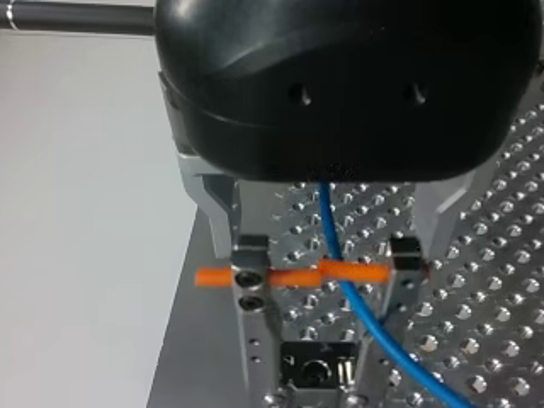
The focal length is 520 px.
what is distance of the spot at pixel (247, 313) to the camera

The depth is 8.9 cm.

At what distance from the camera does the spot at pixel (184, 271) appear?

Roughly 29.0 cm from the viewpoint.

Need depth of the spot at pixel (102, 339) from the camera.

Looks like 27.4 cm.

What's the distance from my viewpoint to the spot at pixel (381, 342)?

I'd estimate 9.1 cm.

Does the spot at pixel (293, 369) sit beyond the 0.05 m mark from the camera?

yes

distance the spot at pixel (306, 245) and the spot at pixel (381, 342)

Approximately 21.1 cm.

